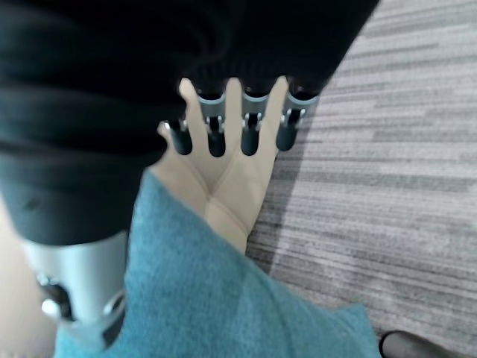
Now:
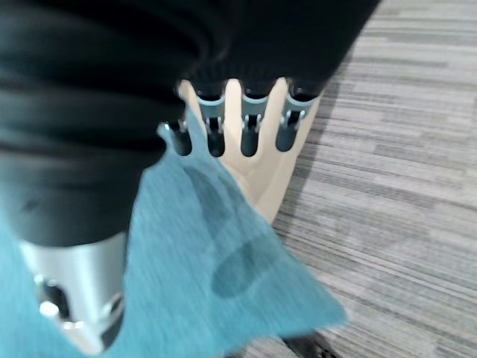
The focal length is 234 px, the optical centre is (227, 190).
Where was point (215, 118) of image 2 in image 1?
on the gripper
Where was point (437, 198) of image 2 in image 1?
[469, 179]
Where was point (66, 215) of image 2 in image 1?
on the gripper
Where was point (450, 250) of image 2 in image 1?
out of view
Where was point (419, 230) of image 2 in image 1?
[456, 222]
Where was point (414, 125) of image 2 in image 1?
[415, 105]
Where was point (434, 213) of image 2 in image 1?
[470, 198]
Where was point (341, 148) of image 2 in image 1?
[332, 142]
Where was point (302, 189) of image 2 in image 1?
[291, 193]
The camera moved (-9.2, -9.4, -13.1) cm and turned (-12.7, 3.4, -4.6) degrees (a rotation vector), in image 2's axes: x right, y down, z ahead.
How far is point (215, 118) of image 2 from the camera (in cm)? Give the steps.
In image 1: it moves with the camera, so can't triangulate
Estimated depth ≈ 15.0 cm
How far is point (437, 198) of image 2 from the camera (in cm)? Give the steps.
In image 1: (469, 179)
Lens distortion: small
With the camera's turn undone = (469, 179) rotated by (12.7, -3.4, 4.6) degrees = (450, 147)
Shift in y = 147 − 198 = -51 px
Pixels from centre = 147 − 190 = -43 px
Depth = (focal length × move down − pixels from centre × move ahead) / shift = (234 × (-9.4) − (-43) × (-13.1)) / (-51) = (-2199.6 − 563.3) / (-51) = -2762.9 / (-51) = 54.2 cm
